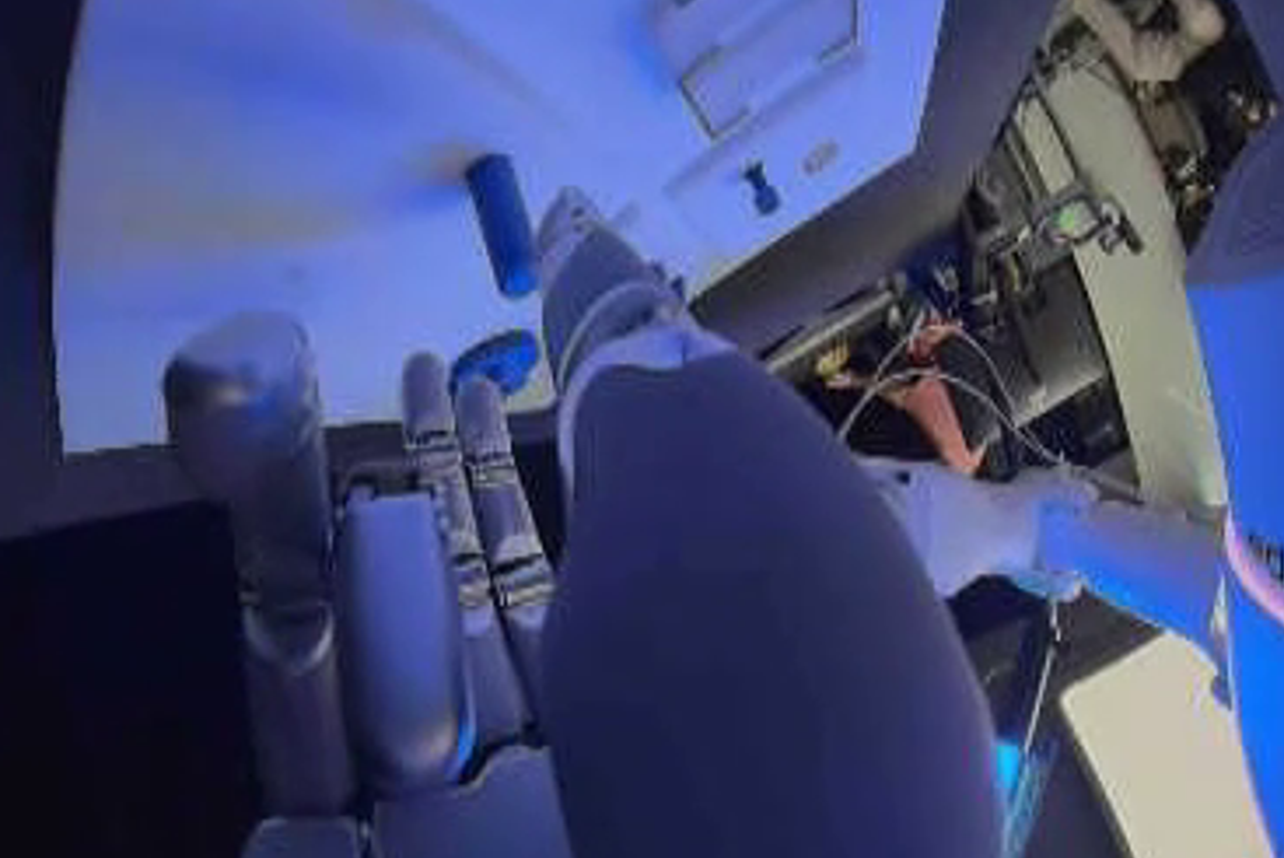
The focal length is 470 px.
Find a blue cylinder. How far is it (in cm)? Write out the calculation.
Position in the image: (495, 187)
Edges: (485, 155), (523, 297)
Apparent size = √((523 − 485)² + (297 − 155)²) = 147 px
True size ≈ 4.4 cm
Distance = focal length × true size ÷ apparent size = 470 × 4.4 ÷ 147 = 14.1 cm
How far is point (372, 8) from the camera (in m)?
0.086
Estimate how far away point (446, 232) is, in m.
0.175
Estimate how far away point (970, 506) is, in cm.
38.0
